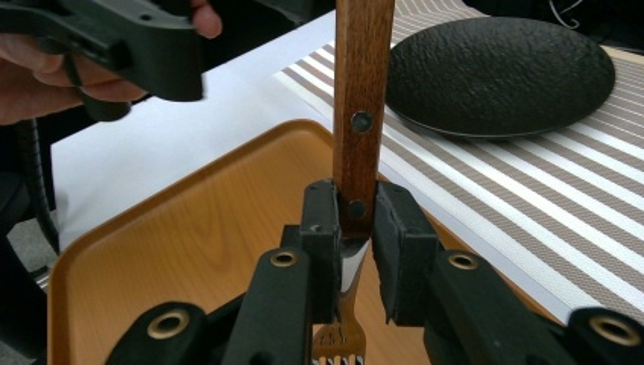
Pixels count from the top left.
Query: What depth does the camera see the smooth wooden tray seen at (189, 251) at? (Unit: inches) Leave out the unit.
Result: 10.7
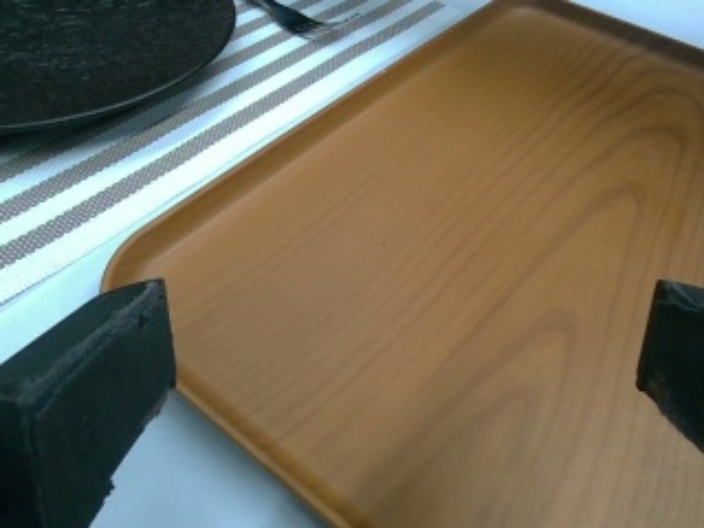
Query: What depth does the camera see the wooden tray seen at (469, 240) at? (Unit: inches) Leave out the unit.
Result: 8.0
